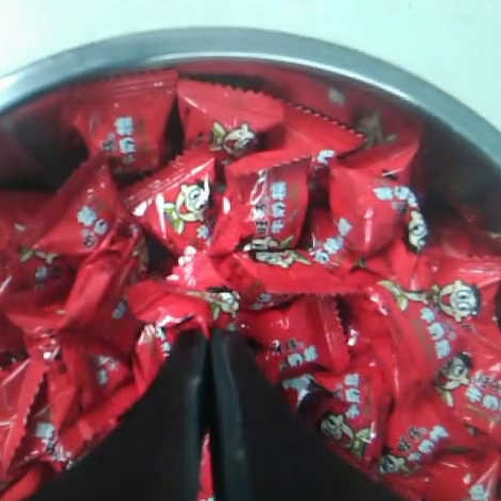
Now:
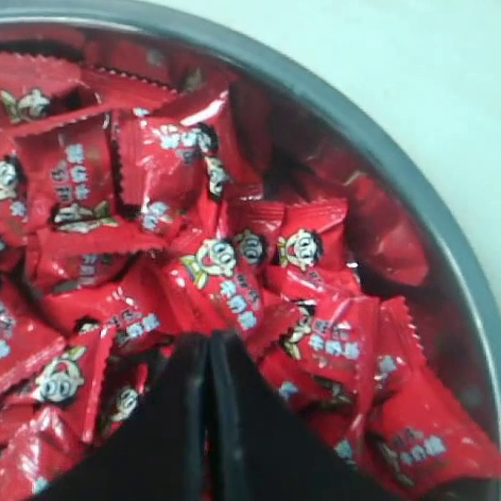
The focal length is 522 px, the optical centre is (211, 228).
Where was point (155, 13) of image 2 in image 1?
[375, 67]
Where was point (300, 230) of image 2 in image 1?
[458, 282]
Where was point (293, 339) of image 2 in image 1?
[447, 386]
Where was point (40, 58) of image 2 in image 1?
[252, 95]
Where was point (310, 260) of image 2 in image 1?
[467, 313]
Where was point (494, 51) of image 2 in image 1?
out of view
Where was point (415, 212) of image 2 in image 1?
out of view
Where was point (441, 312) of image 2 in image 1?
out of view
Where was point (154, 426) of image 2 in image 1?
on the gripper
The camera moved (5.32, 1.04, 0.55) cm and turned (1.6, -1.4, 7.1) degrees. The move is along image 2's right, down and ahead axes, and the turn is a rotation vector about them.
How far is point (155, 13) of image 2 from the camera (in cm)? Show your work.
Match in image 1: (375, 67)
Lens distortion: small
Corrected for the turn = (375, 67) rotated by (-1.6, 1.4, -7.1) degrees = (367, 62)
Shift in x = 367 - 155 = 212 px
Pixels from centre = 367 - 211 = 156 px
Depth = (focal length · move right - pixels from centre · move ahead) / shift = (522 · 5.32 - 156 · 0.55) / 212 = (2777.04 - 85.8) / 212 = 2691.24 / 212 = 12.7 cm
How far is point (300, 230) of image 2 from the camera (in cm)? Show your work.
Match in image 1: (458, 282)
Lens distortion: small
Corrected for the turn = (458, 282) rotated by (-1.6, 1.4, -7.1) degrees = (480, 265)
Shift in x = 480 - 300 = 180 px
Pixels from centre = 480 - 211 = 269 px
Depth = (focal length · move right - pixels from centre · move ahead) / shift = (522 · 5.32 - 269 · 0.55) / 180 = (2777.04 - 147.95) / 180 = 2629.09 / 180 = 14.6 cm
